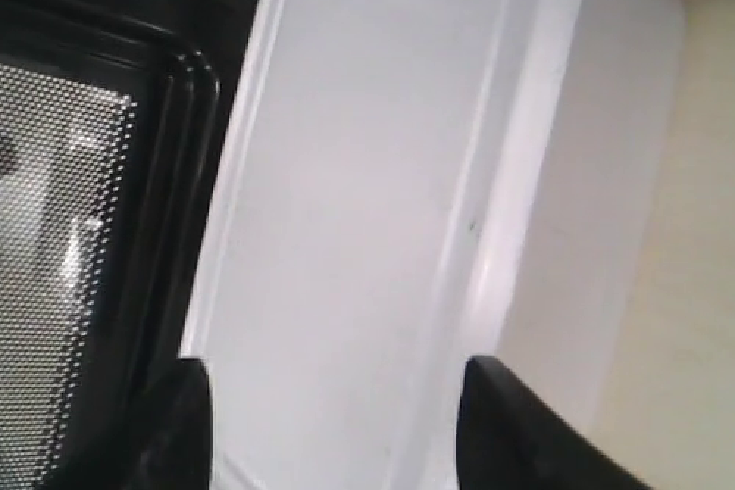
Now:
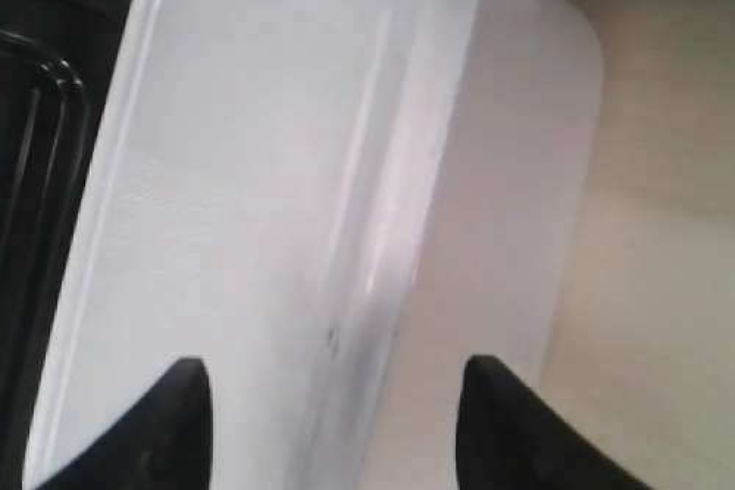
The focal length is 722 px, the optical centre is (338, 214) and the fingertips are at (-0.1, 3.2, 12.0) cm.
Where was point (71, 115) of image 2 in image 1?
[200, 99]
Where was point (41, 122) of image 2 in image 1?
[174, 106]
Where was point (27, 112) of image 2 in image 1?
[163, 97]
